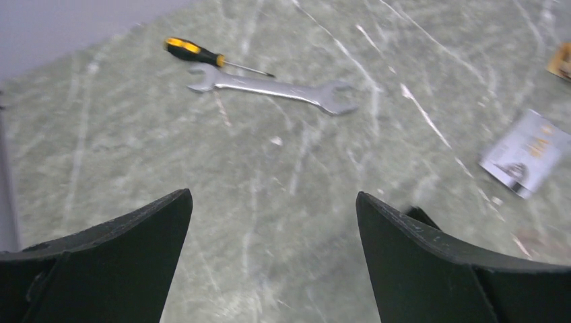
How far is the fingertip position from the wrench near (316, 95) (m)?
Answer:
0.249 metres
